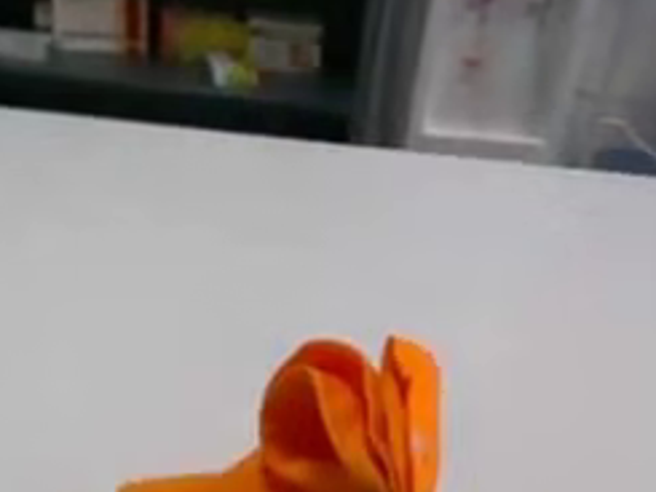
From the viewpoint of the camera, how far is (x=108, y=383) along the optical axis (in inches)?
14.93

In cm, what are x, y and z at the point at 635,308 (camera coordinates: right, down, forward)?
(17.4, 3.6, 48.9)

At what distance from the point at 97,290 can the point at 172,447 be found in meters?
0.121

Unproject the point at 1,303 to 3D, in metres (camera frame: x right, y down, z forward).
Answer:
(-0.155, 0.028, 0.422)

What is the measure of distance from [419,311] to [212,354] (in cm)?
11.5

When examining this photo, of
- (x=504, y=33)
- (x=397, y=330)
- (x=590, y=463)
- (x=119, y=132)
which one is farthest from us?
(x=504, y=33)

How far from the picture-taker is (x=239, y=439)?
1.175 feet

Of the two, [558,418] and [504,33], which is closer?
[558,418]

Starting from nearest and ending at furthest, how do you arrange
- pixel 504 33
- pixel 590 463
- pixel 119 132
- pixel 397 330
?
1. pixel 590 463
2. pixel 397 330
3. pixel 119 132
4. pixel 504 33

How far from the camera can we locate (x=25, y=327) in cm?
40.7

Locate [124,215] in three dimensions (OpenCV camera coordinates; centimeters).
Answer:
(-11.6, -1.7, 51.0)

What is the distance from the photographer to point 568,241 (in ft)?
1.802

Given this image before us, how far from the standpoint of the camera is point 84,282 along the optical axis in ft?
1.465

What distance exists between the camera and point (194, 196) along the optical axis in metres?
0.542

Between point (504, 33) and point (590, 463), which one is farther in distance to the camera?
point (504, 33)

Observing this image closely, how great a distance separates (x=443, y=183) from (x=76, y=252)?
0.254m

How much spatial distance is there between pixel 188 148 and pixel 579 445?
1.106 feet

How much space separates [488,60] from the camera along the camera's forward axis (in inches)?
63.05

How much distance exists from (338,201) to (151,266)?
0.461ft

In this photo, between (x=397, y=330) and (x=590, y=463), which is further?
(x=397, y=330)

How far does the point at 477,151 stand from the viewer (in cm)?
167.0

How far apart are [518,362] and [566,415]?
42 millimetres

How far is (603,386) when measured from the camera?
420mm
